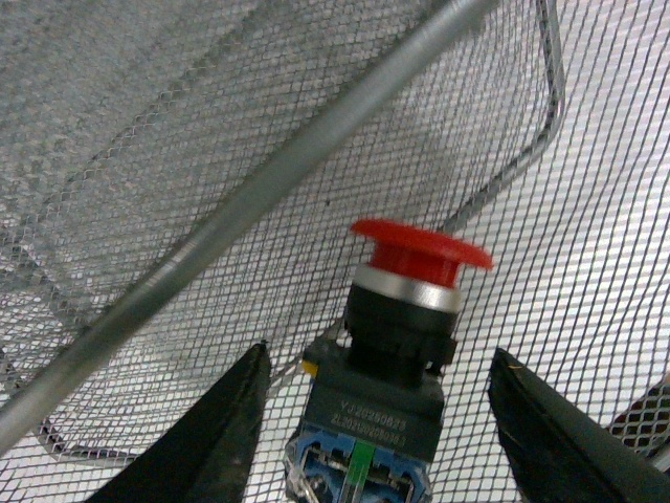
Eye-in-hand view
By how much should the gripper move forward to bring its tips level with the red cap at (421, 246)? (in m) Around 0.007m.
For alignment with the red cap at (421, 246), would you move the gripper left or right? Right.
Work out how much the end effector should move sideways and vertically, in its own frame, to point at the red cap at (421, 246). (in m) Right by 0.011m, then up by 0.024m.
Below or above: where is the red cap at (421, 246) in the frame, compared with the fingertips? Above.
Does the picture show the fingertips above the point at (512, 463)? Yes.
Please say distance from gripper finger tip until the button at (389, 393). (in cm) Around 1.2cm.
